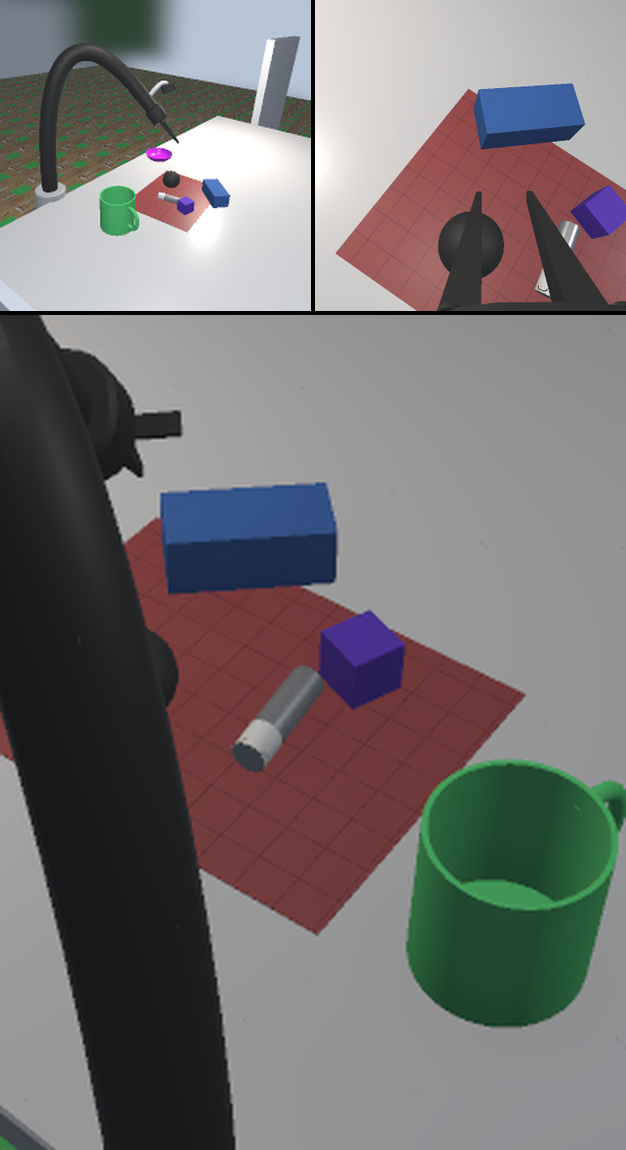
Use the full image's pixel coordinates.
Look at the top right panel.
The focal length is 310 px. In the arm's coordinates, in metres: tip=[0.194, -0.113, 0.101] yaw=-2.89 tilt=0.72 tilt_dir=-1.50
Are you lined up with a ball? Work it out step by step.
Ball: pixel (489, 242)
Going straight down, the gripper lands at: (475, 226)
Error right in the image ≈ 0.010 m
Error up in the image ≈ -0.012 m
Image right, in the arm's axes = (cos(yaw), sin(yaw)) = (cos(-2.89), sin(-2.89)) = (-0.969, -0.249)
Image up, in the arm's axes = (-sin(yaw), cos(yaw)) = (0.249, -0.969)
Move = error right * image right + error up * image up = 0.010 * (-0.969, -0.249) + (-0.012) * (0.249, -0.969) = (-0.013, 0.009) m
Goal = tip + move = (0.194, -0.113) + (-0.013, 0.009) = (0.181, -0.104) m
Length of the move = sqrt((-0.013)^2 + 0.009^2) = 0.016 m
Lined up (within 0.02 m)? 0.016 < 0.02, so yes
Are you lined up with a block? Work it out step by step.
Block: pixel (602, 212)
Going straight down, the gripper lands at: (475, 226)
Error right in the image ≈ 0.121 m
Error up in the image ≈ 0.018 m
Image right, in the arm's axes = (cos(yaw), sin(yaw)) = (cos(-2.89), sin(-2.89)) = (-0.969, -0.249)
Image up, in the arm's axes = (-sin(yaw), cos(yaw)) = (0.249, -0.969)
Move = error right * image right + error up * image up = 0.121 * (-0.969, -0.249) + 0.018 * (0.249, -0.969) = (-0.113, -0.048) m
Goal = tip + move = (0.194, -0.113) + (-0.113, -0.048) = (0.081, -0.161) m
Length of the move = sqrt((-0.113)^2 + (-0.048)^2) = 0.123 m
Lined up (within 0.02 m)? 0.123 >= 0.02, so no
